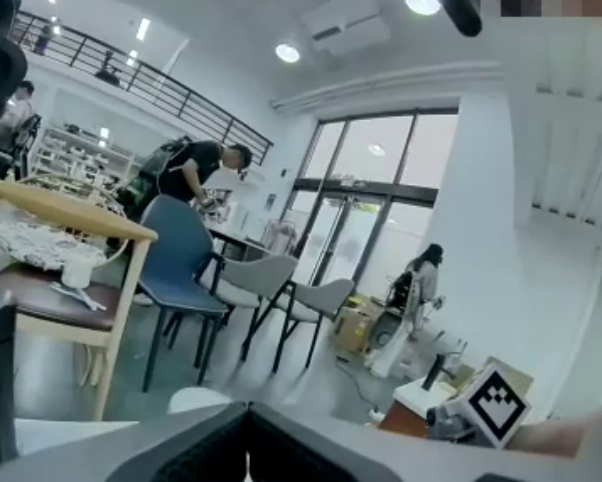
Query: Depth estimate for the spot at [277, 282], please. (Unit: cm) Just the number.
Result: 139.4
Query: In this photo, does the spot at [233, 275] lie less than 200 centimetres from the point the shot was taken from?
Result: Yes.
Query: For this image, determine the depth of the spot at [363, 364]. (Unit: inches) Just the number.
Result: 102.1
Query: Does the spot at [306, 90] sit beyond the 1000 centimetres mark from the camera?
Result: No.
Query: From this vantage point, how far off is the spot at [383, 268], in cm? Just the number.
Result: 424.1
